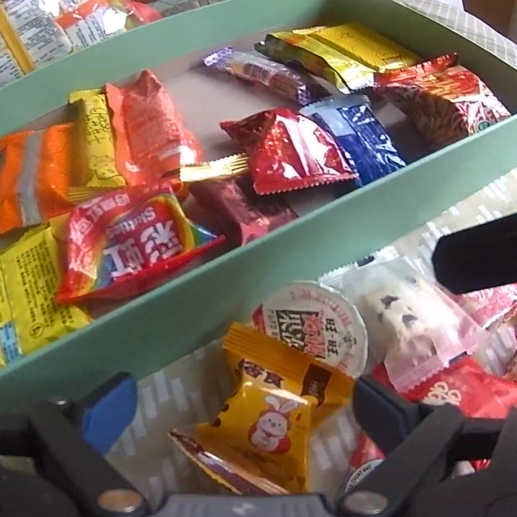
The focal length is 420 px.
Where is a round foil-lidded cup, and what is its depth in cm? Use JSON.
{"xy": [316, 328], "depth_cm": 16.8}
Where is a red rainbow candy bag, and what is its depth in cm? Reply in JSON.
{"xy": [130, 250], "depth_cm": 19.4}
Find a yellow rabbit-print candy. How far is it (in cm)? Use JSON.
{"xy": [271, 413], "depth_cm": 14.9}
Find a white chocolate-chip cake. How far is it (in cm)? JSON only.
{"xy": [413, 328], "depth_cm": 16.4}
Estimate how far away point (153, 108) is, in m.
0.270
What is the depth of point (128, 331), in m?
0.151
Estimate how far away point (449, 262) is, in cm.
12.6
